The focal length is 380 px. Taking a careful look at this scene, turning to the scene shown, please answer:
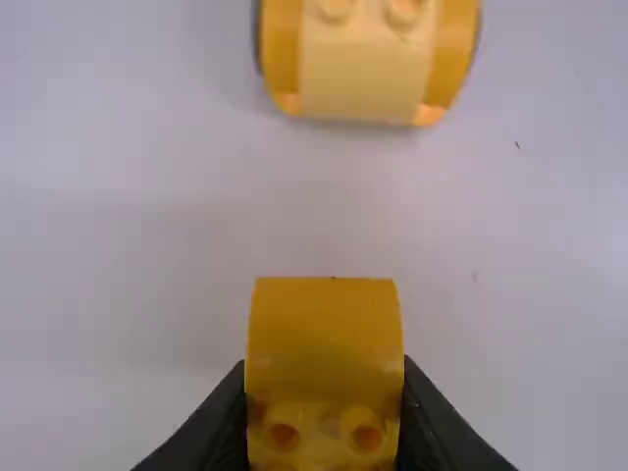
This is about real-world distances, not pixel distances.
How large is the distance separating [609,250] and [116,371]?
19.5 cm

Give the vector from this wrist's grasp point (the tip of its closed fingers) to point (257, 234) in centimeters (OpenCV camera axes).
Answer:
(-2.4, -3.6, 4.7)

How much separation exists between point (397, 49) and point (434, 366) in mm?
114

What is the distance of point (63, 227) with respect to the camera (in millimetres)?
143

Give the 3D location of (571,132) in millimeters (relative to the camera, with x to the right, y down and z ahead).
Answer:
(86, -37, 131)

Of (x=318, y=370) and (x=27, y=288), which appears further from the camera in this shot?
(x=27, y=288)

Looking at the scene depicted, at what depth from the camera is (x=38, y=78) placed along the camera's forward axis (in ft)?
0.439

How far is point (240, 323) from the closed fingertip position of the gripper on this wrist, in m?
0.062

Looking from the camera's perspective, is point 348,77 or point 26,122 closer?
point 348,77

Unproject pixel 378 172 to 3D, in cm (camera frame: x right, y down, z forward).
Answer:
(2.0, -2.4, 13.6)

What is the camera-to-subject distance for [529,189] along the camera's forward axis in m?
0.135

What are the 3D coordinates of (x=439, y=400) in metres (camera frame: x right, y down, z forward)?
(0.021, 0.029, 0.069)

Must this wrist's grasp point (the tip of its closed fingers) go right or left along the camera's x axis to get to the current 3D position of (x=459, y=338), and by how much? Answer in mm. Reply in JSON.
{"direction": "right", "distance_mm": 52}

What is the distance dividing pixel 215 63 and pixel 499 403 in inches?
6.56

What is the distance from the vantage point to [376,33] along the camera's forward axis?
0.091 metres

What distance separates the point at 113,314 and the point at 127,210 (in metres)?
0.042

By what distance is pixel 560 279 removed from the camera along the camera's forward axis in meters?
0.141

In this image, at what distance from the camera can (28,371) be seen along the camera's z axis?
155mm

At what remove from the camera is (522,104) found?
0.130 metres

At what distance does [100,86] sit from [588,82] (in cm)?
16.8

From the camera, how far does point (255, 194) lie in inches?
5.47

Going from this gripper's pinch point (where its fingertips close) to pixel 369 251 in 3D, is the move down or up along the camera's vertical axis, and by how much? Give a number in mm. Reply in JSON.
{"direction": "up", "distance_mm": 30}

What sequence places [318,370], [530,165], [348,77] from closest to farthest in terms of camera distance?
[318,370] < [348,77] < [530,165]

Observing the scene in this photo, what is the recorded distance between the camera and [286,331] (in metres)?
0.077

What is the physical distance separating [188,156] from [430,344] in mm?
114

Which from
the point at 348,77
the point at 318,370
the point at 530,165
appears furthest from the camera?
the point at 530,165
